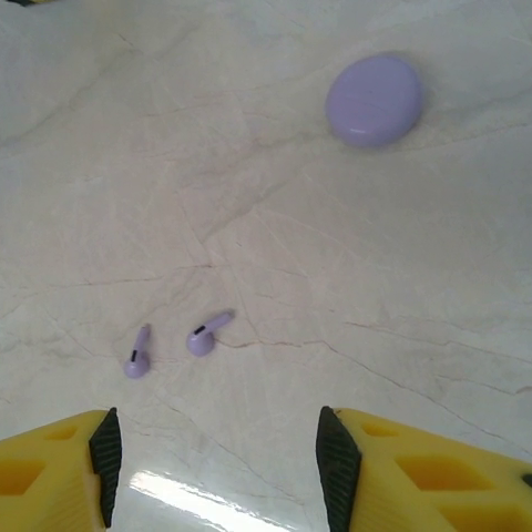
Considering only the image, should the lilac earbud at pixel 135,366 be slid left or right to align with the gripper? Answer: right
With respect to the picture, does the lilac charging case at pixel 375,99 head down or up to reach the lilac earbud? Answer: down
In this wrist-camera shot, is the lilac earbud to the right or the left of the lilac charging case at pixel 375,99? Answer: left
